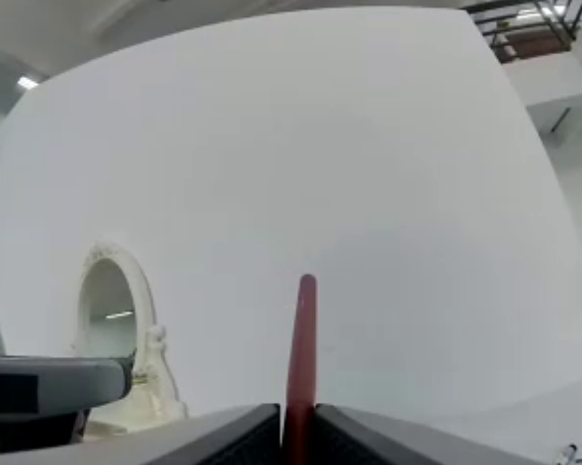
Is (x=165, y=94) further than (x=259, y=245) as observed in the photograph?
Yes

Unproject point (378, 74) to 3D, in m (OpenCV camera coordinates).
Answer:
(0.299, -0.557, 0.980)

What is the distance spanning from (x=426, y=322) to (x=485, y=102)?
28.19 inches

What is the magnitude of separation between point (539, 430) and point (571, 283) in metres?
0.420

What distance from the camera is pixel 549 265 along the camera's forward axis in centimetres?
66.9

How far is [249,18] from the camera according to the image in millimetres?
1286

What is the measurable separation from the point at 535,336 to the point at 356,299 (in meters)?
0.522

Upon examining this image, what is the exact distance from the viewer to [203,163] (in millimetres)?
1179

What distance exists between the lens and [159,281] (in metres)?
1.145

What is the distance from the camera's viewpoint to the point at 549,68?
207.8 cm

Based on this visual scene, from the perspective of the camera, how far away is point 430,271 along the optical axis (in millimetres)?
791

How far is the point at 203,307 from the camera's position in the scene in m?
1.043

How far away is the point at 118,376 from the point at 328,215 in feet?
2.751

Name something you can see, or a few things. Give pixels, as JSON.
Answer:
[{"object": "thin red stick", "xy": [300, 366]}]

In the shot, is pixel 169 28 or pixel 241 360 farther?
pixel 169 28

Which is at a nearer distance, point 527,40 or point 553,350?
point 553,350

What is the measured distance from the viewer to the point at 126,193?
132.8 centimetres

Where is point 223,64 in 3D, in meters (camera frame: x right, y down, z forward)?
(-0.303, -0.757, 1.270)
